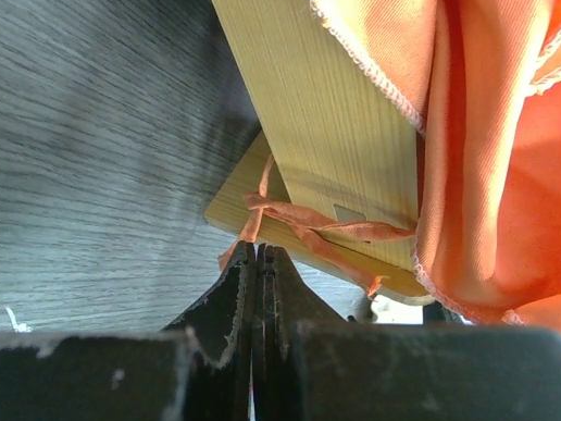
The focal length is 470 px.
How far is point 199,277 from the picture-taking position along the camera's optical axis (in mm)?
236

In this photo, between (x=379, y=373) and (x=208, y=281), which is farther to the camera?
(x=208, y=281)

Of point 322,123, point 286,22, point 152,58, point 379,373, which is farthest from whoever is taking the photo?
point 152,58

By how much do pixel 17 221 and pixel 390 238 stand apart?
0.389ft

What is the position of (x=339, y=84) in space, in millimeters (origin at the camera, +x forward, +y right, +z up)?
(116, 15, 31)

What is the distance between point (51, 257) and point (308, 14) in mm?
112

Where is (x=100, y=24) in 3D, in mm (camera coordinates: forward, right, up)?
(138, -54, 56)

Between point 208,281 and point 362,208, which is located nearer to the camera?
point 362,208

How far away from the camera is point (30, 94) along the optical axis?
0.13 metres

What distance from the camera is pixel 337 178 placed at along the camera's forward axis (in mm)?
156

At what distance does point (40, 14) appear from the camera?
12.1cm

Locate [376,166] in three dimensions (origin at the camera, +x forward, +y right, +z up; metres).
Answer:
(0.137, 0.028, 0.013)

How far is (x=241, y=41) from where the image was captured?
0.418ft

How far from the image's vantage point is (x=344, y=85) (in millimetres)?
115

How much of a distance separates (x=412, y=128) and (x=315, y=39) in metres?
0.03

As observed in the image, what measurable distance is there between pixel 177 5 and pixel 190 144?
0.180ft

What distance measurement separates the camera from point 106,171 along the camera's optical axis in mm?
159

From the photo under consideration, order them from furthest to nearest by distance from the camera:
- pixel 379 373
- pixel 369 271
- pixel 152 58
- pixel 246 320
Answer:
pixel 369 271 → pixel 152 58 → pixel 246 320 → pixel 379 373

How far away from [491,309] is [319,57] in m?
0.08

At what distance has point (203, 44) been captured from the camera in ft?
0.59

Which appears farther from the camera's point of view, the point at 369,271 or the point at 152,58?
the point at 369,271

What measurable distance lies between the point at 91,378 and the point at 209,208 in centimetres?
19.0

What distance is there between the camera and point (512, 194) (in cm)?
12.5
